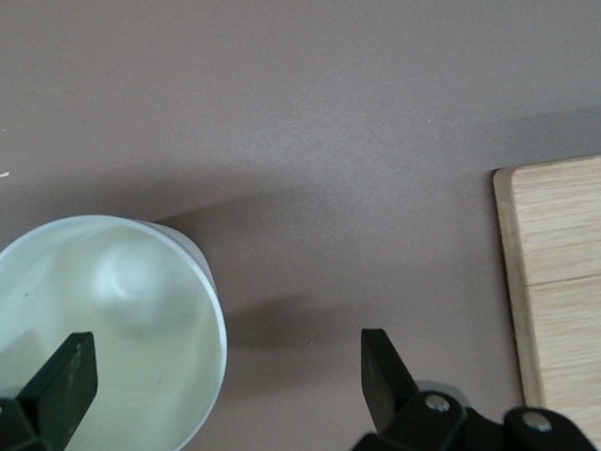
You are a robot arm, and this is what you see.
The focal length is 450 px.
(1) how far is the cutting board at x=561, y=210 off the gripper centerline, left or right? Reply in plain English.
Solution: Looks like 14.6cm to the right.
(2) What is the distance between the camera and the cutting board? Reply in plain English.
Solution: The camera is 19.8cm from the cutting board.
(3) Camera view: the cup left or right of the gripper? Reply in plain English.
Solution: Left, I think.
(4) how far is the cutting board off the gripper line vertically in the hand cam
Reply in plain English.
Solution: Roughly 4.0cm up.
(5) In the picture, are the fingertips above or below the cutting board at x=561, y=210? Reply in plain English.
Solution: In the picture, the fingertips are below the cutting board at x=561, y=210.
